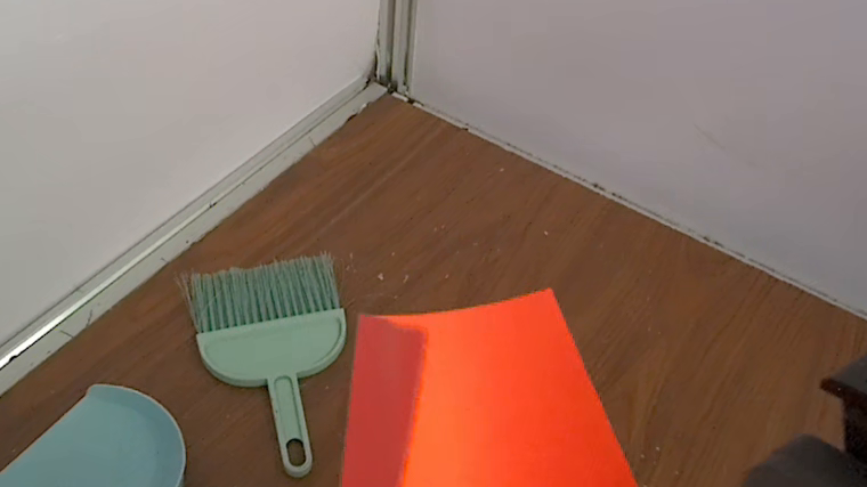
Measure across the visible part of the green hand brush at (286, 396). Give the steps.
Actual size ~ 16.9 cm
Opposite edges: (257, 268), (304, 474)
Apparent size = sqrt((304 - 257)**2 + (474 - 268)**2) = 211 px
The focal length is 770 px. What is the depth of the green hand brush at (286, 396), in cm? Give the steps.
Distance = focal length * actual size / apparent size = 770 * 16.9 / 211 = 61.7 cm
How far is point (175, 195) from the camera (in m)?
0.695
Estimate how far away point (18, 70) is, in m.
0.518
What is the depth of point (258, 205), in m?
0.727
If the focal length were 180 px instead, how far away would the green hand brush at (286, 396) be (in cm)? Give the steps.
Distance = focal length * actual size / apparent size = 180 * 16.9 / 211 = 14.4 cm
